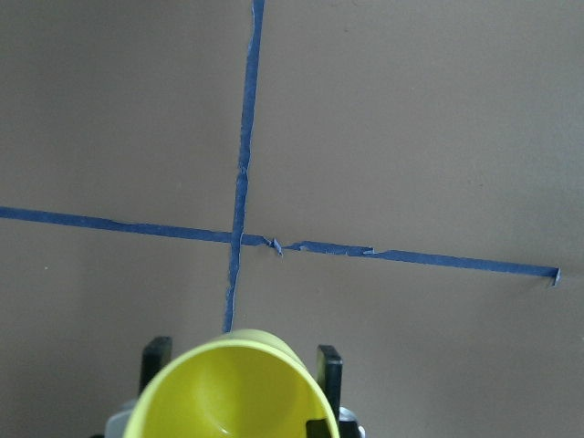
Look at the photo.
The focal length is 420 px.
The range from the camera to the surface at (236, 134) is 36.0 cm.
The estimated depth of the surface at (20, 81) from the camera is 34.3 cm.
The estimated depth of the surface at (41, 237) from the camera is 36.8 cm.
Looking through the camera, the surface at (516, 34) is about 35.7 cm away.
